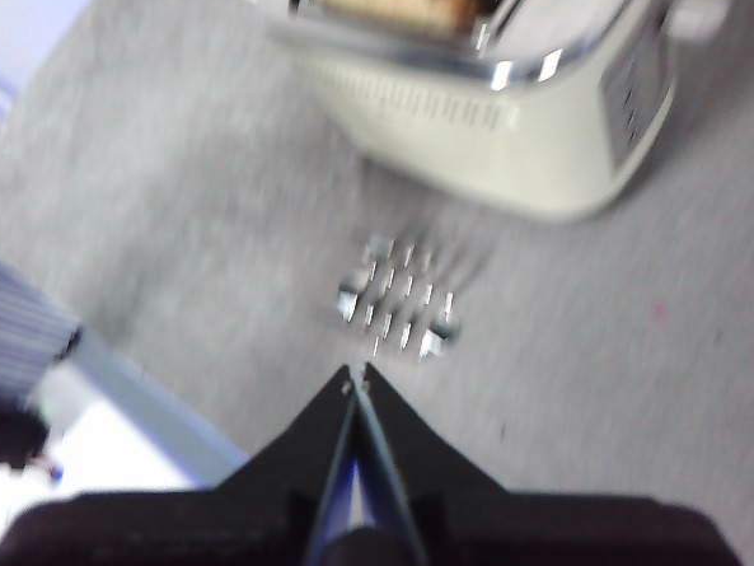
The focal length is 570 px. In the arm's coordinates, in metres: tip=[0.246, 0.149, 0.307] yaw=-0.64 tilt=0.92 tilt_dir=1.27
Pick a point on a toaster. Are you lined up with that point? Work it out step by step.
Toaster: pixel (532, 112)
Going straight down, the gripper lands at: (536, 516)
Offset right in the image ≈ 0.040 m
Offset up in the image ≈ 0.183 m
Image right, in the arm's axes = (cos(yaw), sin(yaw)) = (cos(-0.64), sin(-0.64)) = (0.802, -0.597)
Image up, in the arm's axes = (-sin(yaw), cos(yaw)) = (0.597, 0.802)
Move = offset right × image right + offset up × image up = 0.040 × (0.802, -0.597) + 0.183 × (0.597, 0.802) = (0.141, 0.123) m
Goal = tip + move = (0.246, 0.149) + (0.141, 0.123) = (0.387, 0.272) m
Distance to move = √(0.141² + 0.123²) = 0.187 m
Lined up (within 0.02 m)? 0.187 ≥ 0.02, so no
